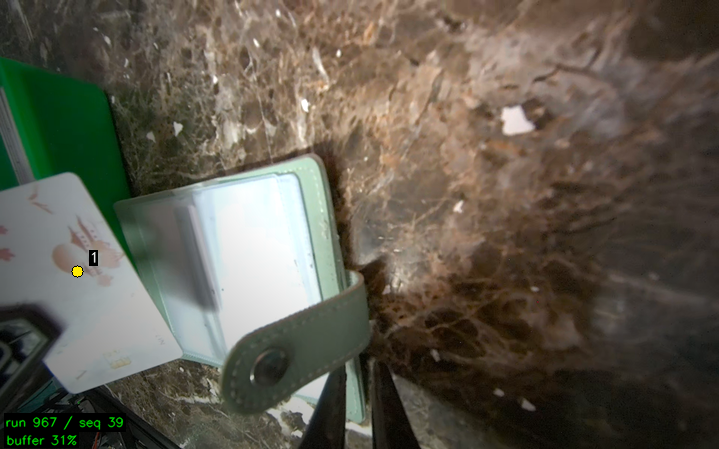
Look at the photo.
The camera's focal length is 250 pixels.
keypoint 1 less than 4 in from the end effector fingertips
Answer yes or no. no
